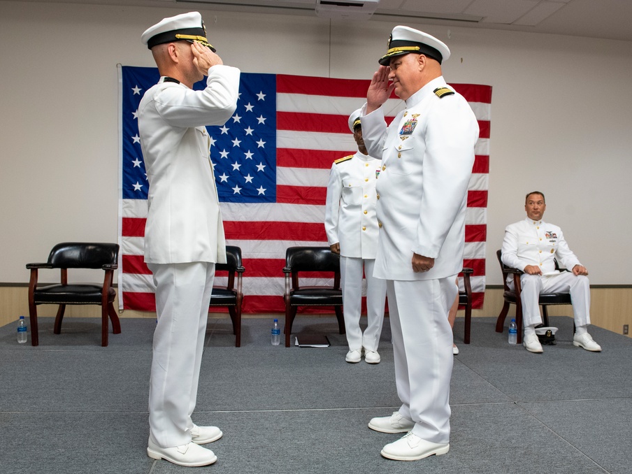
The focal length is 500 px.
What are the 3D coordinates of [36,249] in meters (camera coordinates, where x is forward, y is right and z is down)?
(5.01, -2.83, 0.12)

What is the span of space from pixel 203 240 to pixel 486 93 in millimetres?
4419

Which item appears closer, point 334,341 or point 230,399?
point 230,399

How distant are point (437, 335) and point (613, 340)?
11.1 ft

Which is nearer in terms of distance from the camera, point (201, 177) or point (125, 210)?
point (201, 177)

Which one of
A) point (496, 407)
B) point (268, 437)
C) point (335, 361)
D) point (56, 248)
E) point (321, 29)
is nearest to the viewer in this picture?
point (268, 437)

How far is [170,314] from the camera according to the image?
1993 mm

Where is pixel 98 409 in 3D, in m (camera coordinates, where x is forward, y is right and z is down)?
(2.65, -1.16, 0.92)

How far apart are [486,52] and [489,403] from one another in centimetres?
409

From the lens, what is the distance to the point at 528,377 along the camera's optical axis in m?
3.41

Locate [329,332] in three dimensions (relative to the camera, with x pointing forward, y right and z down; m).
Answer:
(4.69, 0.13, 0.89)

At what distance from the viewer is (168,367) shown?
2.00m

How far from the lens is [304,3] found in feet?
15.8

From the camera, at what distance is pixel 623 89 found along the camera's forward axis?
5.85 m

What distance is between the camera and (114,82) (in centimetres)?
504

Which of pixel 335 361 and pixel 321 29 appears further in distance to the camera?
pixel 321 29

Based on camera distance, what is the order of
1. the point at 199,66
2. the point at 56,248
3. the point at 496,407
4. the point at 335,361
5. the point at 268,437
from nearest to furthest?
the point at 199,66 → the point at 268,437 → the point at 496,407 → the point at 335,361 → the point at 56,248

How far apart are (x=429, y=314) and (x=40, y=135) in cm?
454

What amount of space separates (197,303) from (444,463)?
123 centimetres

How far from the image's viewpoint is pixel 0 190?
195 inches

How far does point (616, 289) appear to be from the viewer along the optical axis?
5.81 meters

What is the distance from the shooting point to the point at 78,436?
2.30m

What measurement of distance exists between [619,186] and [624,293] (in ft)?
4.04
